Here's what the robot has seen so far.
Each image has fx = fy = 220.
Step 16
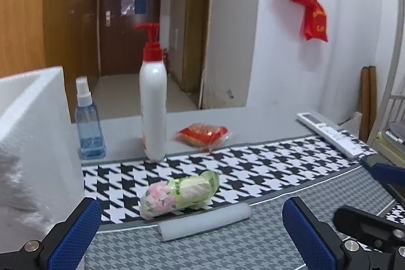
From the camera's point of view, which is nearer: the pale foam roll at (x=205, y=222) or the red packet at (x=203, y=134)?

the pale foam roll

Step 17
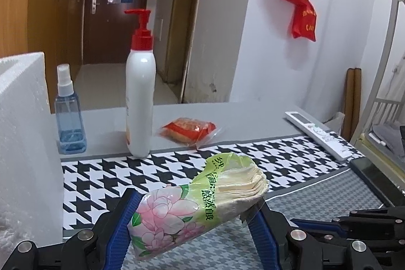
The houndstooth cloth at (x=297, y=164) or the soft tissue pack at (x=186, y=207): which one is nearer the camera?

the soft tissue pack

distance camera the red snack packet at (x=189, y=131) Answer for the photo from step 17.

349 millimeters

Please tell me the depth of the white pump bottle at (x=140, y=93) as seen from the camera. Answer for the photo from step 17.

259 millimeters

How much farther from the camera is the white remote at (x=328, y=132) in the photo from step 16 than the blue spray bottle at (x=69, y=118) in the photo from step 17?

139 millimeters

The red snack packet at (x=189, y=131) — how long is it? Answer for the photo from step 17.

79 millimeters

